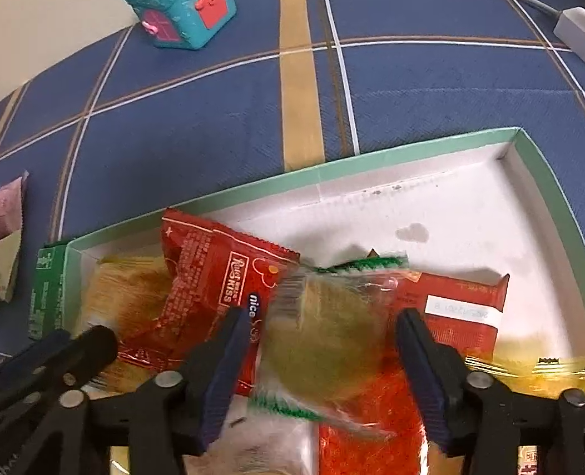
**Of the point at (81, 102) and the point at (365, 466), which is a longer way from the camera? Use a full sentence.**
Looking at the point at (81, 102) and the point at (365, 466), the one further back is the point at (81, 102).

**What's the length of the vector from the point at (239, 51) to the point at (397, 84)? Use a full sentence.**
The 3D distance between the point at (239, 51) and the point at (397, 84) comes to 138 millimeters.

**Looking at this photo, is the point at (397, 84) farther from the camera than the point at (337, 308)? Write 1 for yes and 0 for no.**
1

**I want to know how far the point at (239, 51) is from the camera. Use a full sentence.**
In camera coordinates, the point at (239, 51) has a depth of 260 millimeters.

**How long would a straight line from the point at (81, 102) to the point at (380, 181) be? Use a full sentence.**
The distance of the point at (81, 102) from the point at (380, 181) is about 312 millimeters.

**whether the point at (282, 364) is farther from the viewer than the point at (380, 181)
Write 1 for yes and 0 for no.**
0

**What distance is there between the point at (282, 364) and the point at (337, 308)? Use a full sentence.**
Measured in 3D, the distance from the point at (282, 364) to the point at (337, 308) is 32 millimeters.

